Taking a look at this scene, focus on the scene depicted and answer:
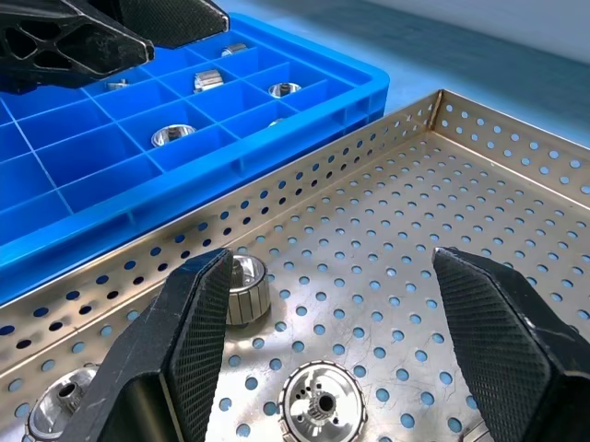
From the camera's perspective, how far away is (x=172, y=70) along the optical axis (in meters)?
0.387

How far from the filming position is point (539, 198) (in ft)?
0.890

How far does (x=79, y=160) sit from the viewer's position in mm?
266

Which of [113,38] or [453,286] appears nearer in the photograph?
[453,286]

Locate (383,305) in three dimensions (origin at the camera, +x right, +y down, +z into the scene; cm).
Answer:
(5.4, 4.8, 20.8)

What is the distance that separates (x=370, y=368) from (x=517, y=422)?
0.403ft

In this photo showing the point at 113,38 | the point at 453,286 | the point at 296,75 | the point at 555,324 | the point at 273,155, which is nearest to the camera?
the point at 555,324

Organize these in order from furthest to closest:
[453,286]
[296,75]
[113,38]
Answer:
1. [296,75]
2. [113,38]
3. [453,286]

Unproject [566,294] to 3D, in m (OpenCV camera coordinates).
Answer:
(0.163, 0.042, 0.211)

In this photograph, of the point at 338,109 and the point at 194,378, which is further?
the point at 338,109

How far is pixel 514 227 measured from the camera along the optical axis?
9.85 inches

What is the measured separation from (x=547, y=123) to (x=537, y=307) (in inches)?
14.17

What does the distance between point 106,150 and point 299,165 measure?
0.151 meters

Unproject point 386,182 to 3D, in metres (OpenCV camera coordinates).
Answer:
(0.077, -0.031, 0.286)

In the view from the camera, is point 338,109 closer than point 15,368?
No

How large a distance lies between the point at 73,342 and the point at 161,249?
67 millimetres

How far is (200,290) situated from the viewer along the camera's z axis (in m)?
0.076

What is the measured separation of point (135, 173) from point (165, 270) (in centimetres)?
7.5

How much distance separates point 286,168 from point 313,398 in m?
0.138

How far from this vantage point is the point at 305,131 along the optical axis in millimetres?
250

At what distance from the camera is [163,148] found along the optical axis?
252 mm

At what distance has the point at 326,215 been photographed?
262 millimetres

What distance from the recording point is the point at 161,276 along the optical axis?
0.218 meters
